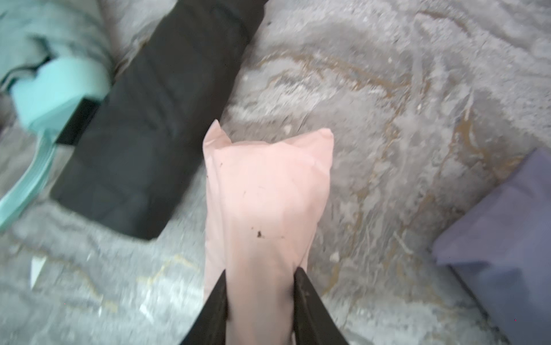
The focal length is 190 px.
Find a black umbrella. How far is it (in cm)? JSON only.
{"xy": [155, 119], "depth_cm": 10.4}
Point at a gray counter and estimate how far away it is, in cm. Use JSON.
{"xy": [387, 89], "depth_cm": 13.9}
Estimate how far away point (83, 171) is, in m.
0.100
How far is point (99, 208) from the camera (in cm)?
9.9
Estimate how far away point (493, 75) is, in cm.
13.8
